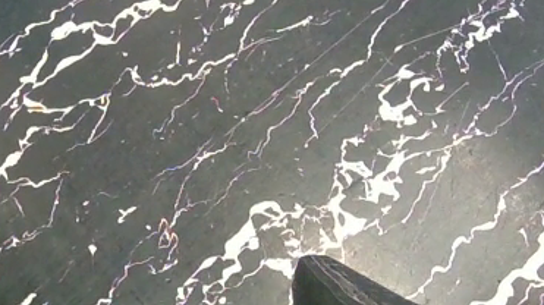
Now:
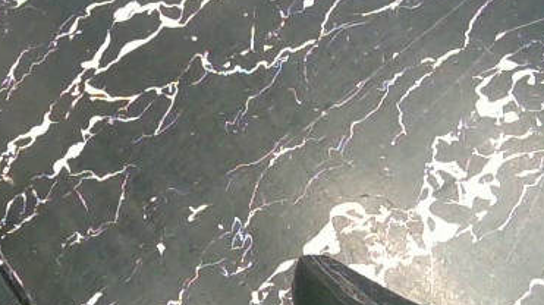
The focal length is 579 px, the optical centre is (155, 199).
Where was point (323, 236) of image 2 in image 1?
[243, 233]
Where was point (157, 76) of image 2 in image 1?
[91, 89]
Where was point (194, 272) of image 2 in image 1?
[123, 270]
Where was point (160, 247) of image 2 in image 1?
[92, 248]
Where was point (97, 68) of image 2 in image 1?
[35, 82]
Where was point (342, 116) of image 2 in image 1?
[259, 122]
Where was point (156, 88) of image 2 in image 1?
[89, 100]
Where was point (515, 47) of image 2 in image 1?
[412, 58]
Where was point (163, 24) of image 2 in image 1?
[96, 41]
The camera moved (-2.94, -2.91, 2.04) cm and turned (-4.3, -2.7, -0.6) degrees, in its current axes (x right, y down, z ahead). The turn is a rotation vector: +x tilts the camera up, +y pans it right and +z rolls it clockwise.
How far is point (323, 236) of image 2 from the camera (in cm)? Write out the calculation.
In image 1: (243, 233)
Lens distortion: small
Corrected for the turn = (243, 233) rotated by (4.3, 2.7, 0.6) degrees = (271, 191)
Shift in x = 271 - 323 = -52 px
Pixels from centre = 271 - 155 = 116 px
Depth = (focal length * move right - pixels from centre * move ahead) / shift = (579 * (-2.94) - 116 * 2.04) / (-52) = (-1702.26 - 236.64) / (-52) = -1938.9 / (-52) = 37.3 cm
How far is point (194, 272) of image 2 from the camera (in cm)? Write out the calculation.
In image 1: (123, 270)
Lens distortion: small
Corrected for the turn = (123, 270) rotated by (4.3, 2.7, 0.6) degrees = (150, 226)
Shift in y = 226 - 272 = -46 px
Pixels from centre = 226 - 199 = 27 px
Depth = (focal length * move down - pixels from centre * move ahead) / shift = (579 * (-2.91) - 27 * 2.04) / (-46) = (-1684.89 - 55.08) / (-46) = -1739.97 / (-46) = 37.8 cm
